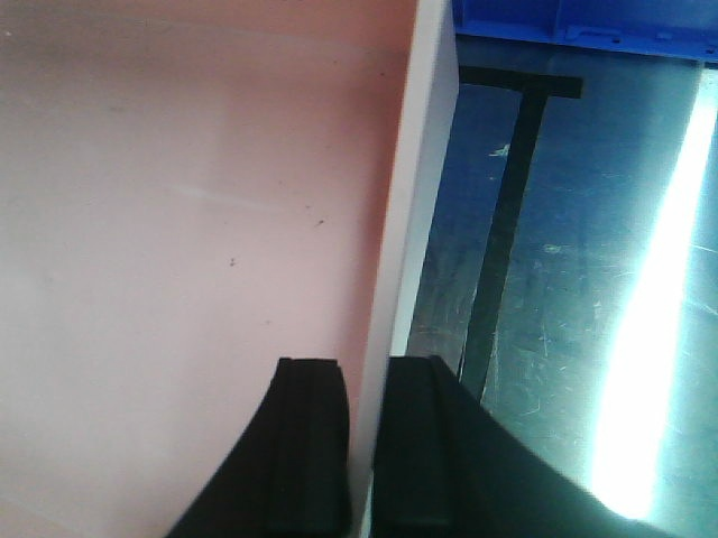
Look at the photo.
<question>Give me the direct distance from the surface at 286,57 to the surface at 315,419. Answer in centimetres. Answer in a sentence.</question>
<answer>The distance of the surface at 286,57 from the surface at 315,419 is about 15.9 centimetres.</answer>
<question>distance camera the surface at 515,135
Answer in centimetres. Answer in a sentence.</question>
<answer>The z-distance from the camera to the surface at 515,135 is 38.8 centimetres.</answer>
<question>Which one is less deep in the scene, the surface at 315,419 or the surface at 468,93? Answer in a sentence.</question>
<answer>Between the surface at 468,93 and the surface at 315,419, the nearer to the camera turns out to be the surface at 315,419.</answer>
<question>How far does the surface at 256,132 lie from the point of view of this shot? Answer in centimetres. Answer in a sentence.</question>
<answer>As far as I can tell, the surface at 256,132 is 21.2 centimetres from the camera.</answer>
<question>Is the surface at 290,290 out past 30 centimetres from the camera?</question>
<answer>No</answer>
<question>Tell me the distance from the viewpoint to the surface at 572,40. Answer in centimetres. Answer in a sentence.</question>
<answer>In this image, the depth of the surface at 572,40 is roughly 39.5 centimetres.</answer>
<question>What is the depth value of the surface at 286,57? Answer in centimetres. Answer in a sentence.</question>
<answer>The surface at 286,57 lies at roughly 21.0 centimetres from the camera.</answer>
<question>distance the surface at 572,40 and the surface at 256,132
Answer in centimetres. Answer in a sentence.</question>
<answer>The straight-line distance between the surface at 572,40 and the surface at 256,132 is 28.3 centimetres.</answer>
